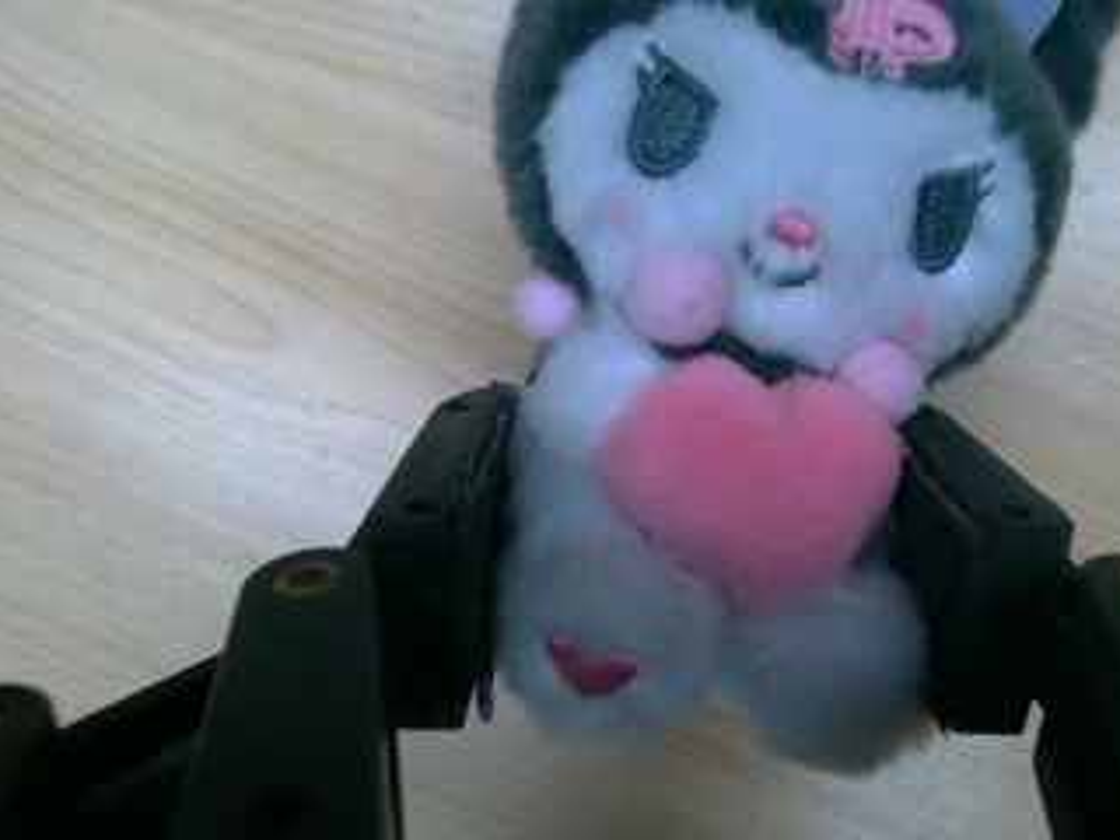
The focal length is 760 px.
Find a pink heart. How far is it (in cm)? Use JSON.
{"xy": [750, 470], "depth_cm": 7.3}
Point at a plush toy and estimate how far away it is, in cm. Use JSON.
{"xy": [785, 162], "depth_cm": 7.3}
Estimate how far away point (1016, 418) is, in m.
0.13
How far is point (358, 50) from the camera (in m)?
0.13
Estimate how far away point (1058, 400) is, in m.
0.13
